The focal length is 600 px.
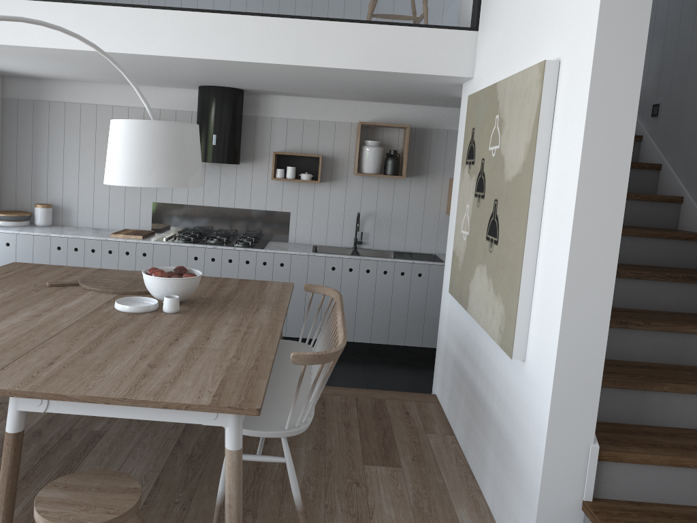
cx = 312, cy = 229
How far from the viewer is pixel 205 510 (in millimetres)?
2647

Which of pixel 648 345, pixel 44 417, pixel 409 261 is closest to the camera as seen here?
pixel 648 345

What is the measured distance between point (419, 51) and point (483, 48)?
0.40 meters

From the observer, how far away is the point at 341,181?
5788 millimetres

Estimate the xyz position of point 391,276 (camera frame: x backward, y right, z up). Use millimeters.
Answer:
(-5306, 689, -419)

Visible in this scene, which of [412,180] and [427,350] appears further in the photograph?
[412,180]

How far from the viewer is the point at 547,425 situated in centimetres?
222

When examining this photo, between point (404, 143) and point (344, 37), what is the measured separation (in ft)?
6.44

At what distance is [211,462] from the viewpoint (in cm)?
306

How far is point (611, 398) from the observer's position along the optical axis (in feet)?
8.21

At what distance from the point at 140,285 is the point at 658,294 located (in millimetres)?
2769

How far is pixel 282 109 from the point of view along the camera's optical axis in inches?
226

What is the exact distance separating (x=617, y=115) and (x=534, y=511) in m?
1.49

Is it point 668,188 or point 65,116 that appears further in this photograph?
point 65,116

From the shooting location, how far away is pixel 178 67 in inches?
170

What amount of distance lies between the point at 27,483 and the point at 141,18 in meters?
2.72

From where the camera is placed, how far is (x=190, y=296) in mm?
3391

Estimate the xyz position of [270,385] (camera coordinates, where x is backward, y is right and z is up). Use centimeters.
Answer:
(-293, -21, -76)

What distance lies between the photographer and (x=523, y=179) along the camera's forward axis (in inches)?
99.4

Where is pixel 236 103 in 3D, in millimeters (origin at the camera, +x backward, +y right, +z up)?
(-5398, -697, 1131)

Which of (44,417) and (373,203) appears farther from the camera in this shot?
(373,203)

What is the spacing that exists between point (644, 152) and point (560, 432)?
2472 mm

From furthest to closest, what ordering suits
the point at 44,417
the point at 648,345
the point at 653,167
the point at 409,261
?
the point at 409,261 > the point at 653,167 > the point at 44,417 > the point at 648,345
